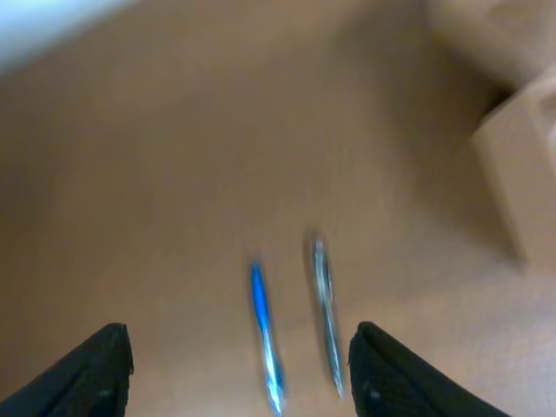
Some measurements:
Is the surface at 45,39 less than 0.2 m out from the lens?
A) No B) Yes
A

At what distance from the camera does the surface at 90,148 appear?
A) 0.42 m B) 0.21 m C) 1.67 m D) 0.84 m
A

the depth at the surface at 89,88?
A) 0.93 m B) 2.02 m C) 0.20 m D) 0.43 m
D

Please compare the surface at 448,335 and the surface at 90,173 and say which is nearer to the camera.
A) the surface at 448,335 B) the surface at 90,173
A

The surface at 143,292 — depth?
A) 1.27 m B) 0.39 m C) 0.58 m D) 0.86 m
B

